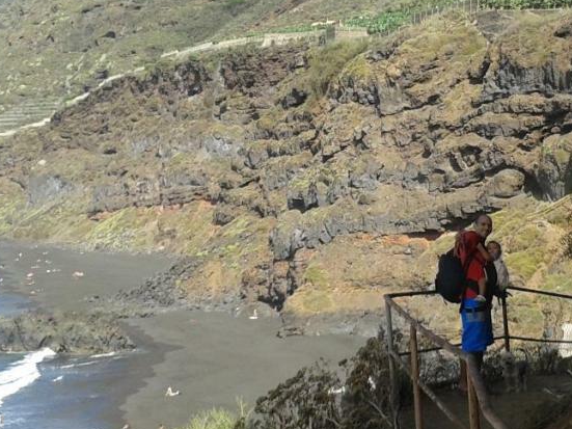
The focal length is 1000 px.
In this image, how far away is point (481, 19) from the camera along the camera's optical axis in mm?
43195

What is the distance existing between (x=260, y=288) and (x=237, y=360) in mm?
9044

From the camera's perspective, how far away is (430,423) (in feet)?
26.0

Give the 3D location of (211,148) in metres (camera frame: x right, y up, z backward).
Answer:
(-4.93, 4.43, -67.76)

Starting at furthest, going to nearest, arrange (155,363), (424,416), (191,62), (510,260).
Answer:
(191,62) > (155,363) > (510,260) > (424,416)

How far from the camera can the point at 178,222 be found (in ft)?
214

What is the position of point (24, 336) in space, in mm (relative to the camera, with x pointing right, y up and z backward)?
(-9016, -4218, -35546)

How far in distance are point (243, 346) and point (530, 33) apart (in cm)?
1532

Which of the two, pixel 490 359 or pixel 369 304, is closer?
pixel 490 359

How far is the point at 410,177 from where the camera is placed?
124ft

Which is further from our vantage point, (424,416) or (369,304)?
(369,304)

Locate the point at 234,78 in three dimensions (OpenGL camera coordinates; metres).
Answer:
(-3.59, 9.54, -71.20)

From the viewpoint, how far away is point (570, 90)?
33.5 meters

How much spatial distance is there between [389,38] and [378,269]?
1540 cm

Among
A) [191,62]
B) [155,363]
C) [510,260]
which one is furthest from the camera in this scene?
[191,62]

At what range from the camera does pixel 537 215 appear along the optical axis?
96.4 feet

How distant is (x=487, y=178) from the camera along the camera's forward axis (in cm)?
3494

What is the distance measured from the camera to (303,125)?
53.9 metres

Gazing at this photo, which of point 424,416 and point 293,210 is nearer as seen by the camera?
point 424,416

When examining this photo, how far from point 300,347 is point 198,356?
3253 mm

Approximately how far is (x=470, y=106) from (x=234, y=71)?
118ft

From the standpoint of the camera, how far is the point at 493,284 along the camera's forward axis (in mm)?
7887

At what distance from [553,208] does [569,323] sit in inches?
446
